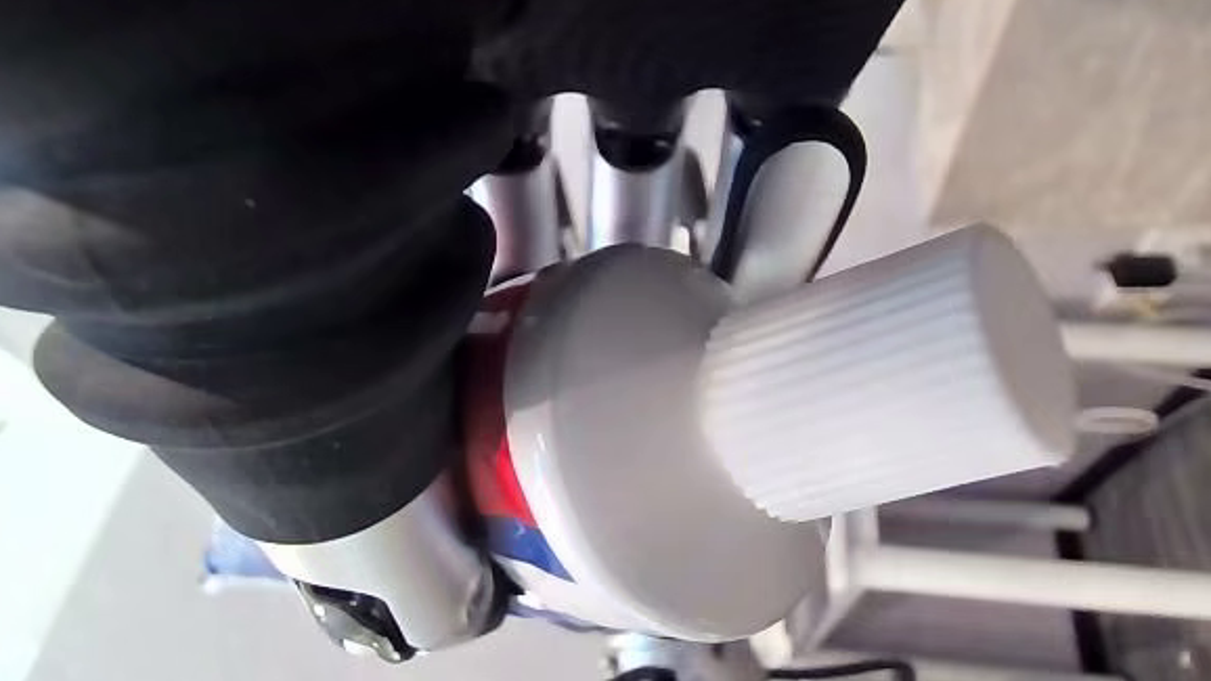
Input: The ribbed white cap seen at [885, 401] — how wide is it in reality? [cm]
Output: 2.8 cm
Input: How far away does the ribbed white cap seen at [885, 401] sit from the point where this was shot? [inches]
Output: 2.7 in
